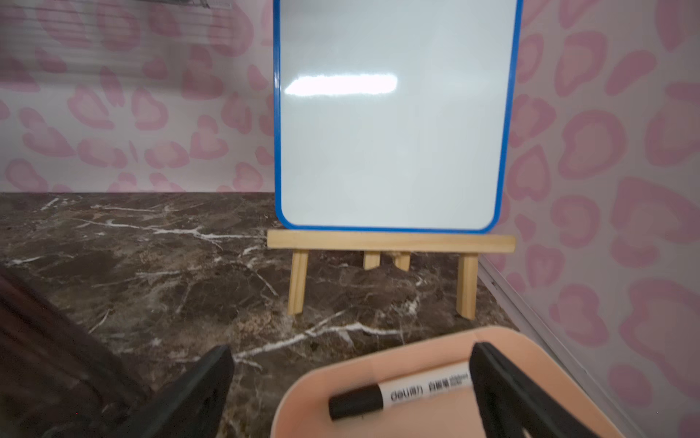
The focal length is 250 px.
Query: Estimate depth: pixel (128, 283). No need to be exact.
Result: Approx. 0.27 m
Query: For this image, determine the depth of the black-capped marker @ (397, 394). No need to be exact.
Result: Approx. 0.18 m
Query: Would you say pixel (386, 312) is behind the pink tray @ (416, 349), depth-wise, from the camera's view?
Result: Yes
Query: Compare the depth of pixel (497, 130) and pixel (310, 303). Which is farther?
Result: Pixel (310, 303)
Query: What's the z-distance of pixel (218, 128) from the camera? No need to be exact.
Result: Approx. 0.45 m
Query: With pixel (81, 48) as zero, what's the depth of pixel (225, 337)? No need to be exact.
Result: Approx. -0.15 m
